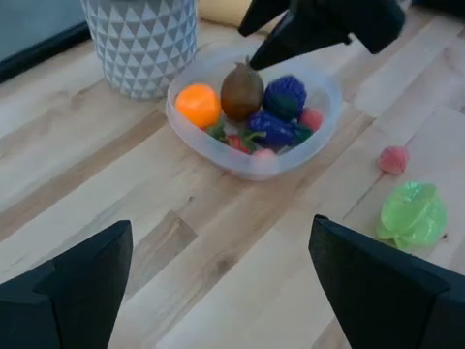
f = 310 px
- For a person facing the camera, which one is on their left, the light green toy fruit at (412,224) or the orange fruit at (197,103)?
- The light green toy fruit.
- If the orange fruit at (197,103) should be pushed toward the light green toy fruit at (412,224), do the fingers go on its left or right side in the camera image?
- Left.
